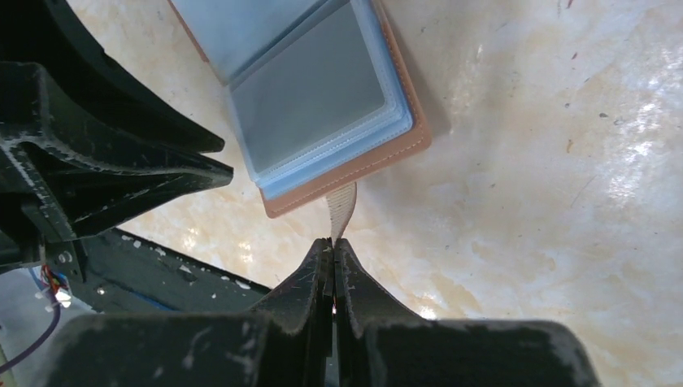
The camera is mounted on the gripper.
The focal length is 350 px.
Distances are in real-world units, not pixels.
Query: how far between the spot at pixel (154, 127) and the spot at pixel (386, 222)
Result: Around 12.7cm
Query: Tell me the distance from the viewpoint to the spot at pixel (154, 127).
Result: Around 17.0cm
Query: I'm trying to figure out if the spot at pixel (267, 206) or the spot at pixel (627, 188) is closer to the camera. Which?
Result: The spot at pixel (627, 188)
